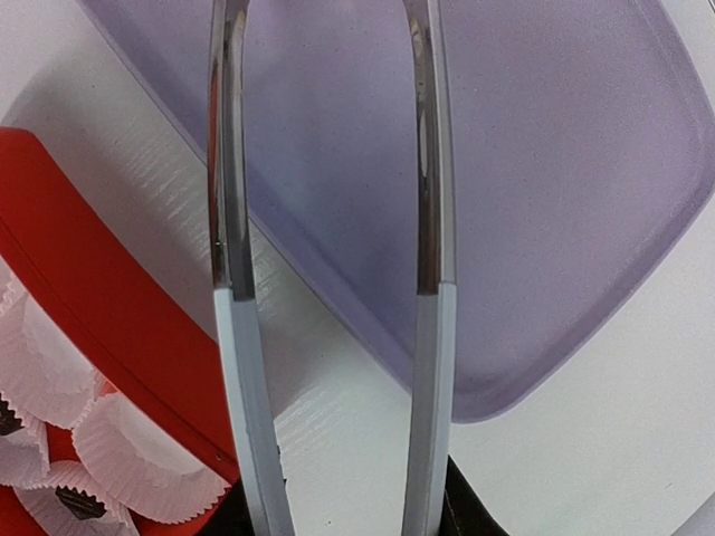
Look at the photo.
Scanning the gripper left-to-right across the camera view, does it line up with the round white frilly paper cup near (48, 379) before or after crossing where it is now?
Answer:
before
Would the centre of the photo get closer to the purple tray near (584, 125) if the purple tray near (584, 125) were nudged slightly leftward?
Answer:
yes
